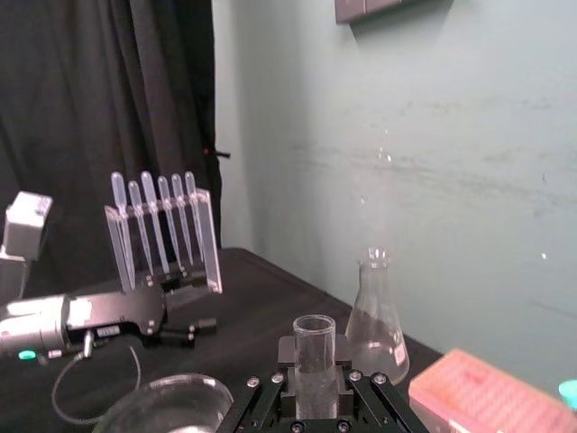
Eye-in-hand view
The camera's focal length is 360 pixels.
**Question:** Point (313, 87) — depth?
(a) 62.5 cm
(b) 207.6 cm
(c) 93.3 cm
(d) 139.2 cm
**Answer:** (c)

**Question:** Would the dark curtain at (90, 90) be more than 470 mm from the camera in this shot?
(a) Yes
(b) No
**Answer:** (a)

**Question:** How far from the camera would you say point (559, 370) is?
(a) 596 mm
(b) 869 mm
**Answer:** (a)

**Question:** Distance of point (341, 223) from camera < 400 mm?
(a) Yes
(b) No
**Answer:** (b)

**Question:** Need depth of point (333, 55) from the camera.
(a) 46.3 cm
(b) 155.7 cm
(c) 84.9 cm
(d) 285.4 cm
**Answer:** (c)

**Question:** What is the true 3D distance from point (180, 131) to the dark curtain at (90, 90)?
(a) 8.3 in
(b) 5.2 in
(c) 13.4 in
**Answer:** (c)

